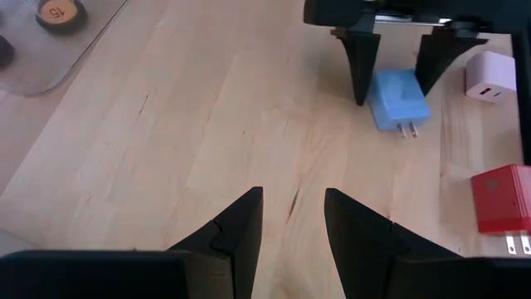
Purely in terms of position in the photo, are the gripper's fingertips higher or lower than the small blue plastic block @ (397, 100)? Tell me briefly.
In the photo, the gripper's fingertips appear lower than the small blue plastic block @ (397, 100).
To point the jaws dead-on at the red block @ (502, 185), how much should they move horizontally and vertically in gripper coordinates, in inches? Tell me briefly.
It's 7.6 inches to the right and 2.0 inches down.
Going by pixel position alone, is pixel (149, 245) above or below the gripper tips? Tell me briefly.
Pixel (149, 245) appears below the gripper tips in the image.
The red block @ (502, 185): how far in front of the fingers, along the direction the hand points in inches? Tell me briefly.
About 4.4 inches along the axis.
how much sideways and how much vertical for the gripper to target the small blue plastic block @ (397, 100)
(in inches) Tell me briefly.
It needs 4.5 inches to the right and 0.5 inches up.
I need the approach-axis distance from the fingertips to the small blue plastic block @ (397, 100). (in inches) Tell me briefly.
Approximately 6.5 inches.
